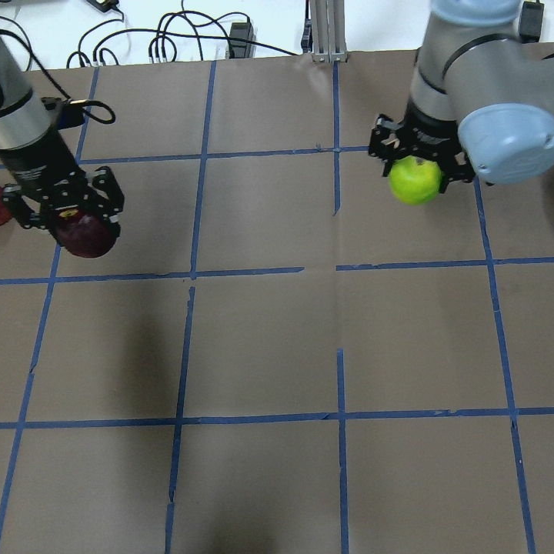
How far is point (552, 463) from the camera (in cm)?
74.3
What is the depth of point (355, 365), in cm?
81.2
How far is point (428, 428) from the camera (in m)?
0.77
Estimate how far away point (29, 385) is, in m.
0.83
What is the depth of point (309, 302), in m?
0.86
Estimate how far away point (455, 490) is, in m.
0.74
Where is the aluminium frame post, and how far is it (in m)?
(328, 17), 0.974 m
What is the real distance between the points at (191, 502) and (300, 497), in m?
0.15
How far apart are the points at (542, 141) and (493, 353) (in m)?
0.45
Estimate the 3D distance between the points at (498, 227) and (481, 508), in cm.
44.0
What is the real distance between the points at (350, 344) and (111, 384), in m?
0.37
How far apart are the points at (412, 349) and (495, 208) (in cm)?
28.8
